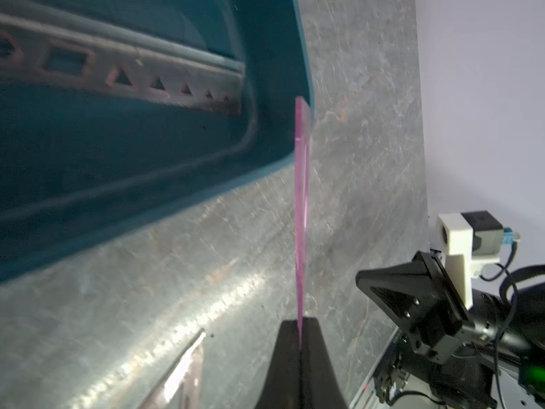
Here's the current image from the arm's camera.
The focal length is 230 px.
Which has the larger depth value, the point at (341,32) or the point at (529,303)?
(A) the point at (529,303) (B) the point at (341,32)
Answer: (B) the point at (341,32)
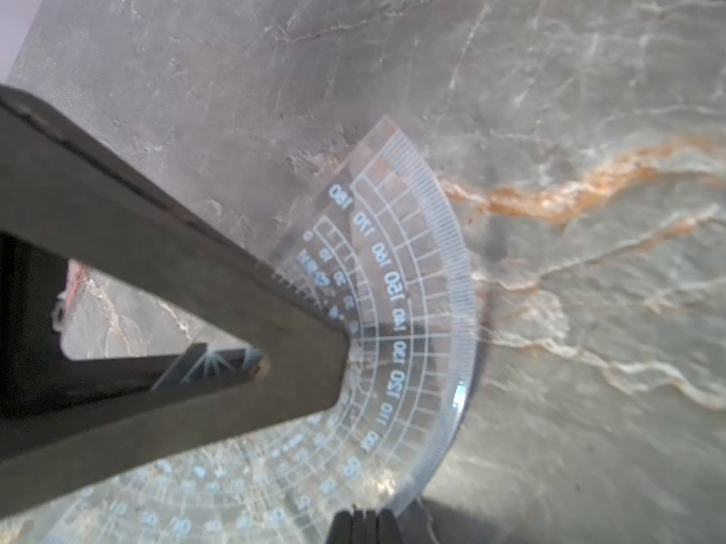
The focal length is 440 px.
Which has the larger depth value, the point at (699,237) or the point at (356,385)?
(A) the point at (699,237) (B) the point at (356,385)
Answer: (B) the point at (356,385)
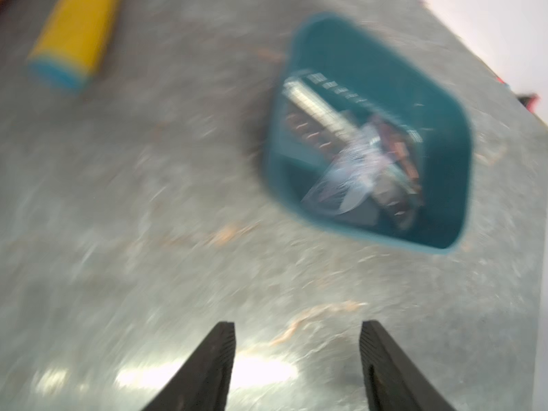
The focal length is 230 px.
Which has the larger depth value, the box at (353,46) or the point at (488,298)?
(A) the point at (488,298) (B) the box at (353,46)
Answer: (A) the point at (488,298)
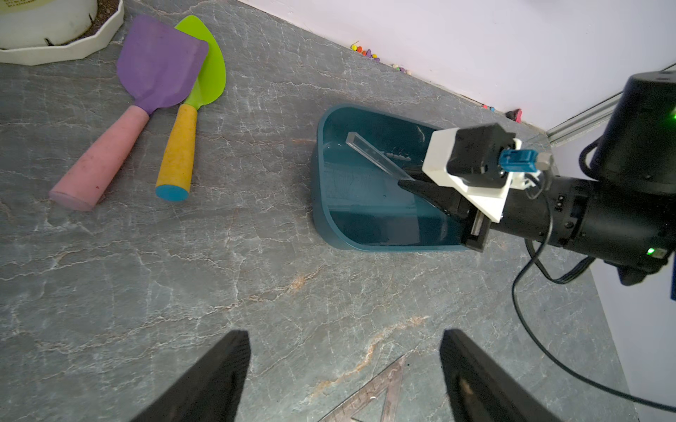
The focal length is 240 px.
Which has the larger depth value, the point at (214,316) or the point at (280,122)?
(A) the point at (214,316) (B) the point at (280,122)
Answer: (B) the point at (280,122)
